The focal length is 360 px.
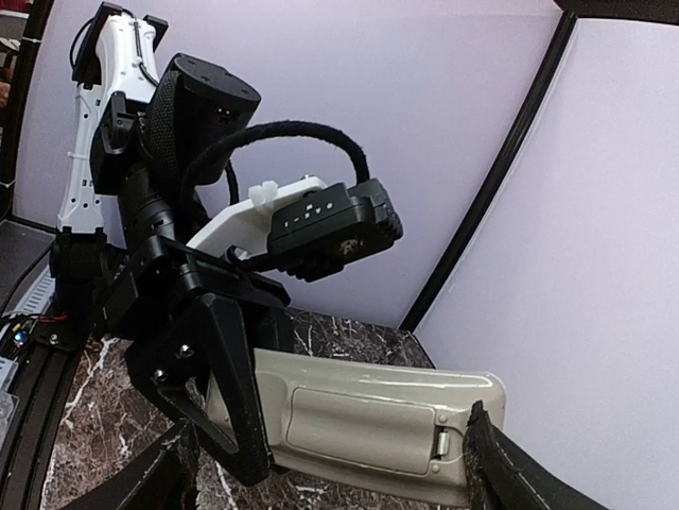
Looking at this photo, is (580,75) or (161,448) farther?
(580,75)

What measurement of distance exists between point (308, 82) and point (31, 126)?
21.53 inches

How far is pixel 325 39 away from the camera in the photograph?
0.586m

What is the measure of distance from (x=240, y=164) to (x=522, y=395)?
0.700 meters

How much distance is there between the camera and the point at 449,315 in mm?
857

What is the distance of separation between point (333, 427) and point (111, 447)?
0.362 meters

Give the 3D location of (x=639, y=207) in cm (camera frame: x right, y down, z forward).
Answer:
(53.8, -8.3, 46.9)

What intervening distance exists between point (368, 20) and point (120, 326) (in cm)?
67.0

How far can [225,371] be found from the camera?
0.445ft

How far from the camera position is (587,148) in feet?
1.932

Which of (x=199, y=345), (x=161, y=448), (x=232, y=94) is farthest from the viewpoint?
(x=232, y=94)

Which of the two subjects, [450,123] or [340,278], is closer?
[450,123]

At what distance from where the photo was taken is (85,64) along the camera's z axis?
1.089 ft

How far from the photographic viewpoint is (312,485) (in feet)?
1.345

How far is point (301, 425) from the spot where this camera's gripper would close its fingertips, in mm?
37

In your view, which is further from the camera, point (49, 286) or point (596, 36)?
point (596, 36)

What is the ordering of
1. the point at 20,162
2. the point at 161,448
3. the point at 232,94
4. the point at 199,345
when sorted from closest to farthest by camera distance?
the point at 161,448, the point at 199,345, the point at 232,94, the point at 20,162

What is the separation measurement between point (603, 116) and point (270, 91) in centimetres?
66.7

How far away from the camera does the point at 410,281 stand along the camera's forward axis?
910 millimetres

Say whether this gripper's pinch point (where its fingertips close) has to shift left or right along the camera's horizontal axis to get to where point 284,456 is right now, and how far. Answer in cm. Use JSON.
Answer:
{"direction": "left", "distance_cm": 1.8}

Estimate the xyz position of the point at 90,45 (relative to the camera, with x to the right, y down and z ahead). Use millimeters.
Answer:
(-283, -249, 316)

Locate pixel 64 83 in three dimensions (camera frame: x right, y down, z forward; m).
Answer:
(-0.484, -0.314, 0.488)

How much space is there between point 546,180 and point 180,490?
815 mm

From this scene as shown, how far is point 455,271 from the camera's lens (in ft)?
2.886

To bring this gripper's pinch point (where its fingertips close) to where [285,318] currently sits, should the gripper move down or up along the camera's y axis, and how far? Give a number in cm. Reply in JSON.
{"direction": "up", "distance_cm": 1.9}

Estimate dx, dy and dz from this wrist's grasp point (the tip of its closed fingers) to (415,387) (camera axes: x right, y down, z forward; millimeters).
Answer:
(29, -7, 22)

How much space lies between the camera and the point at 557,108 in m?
0.670
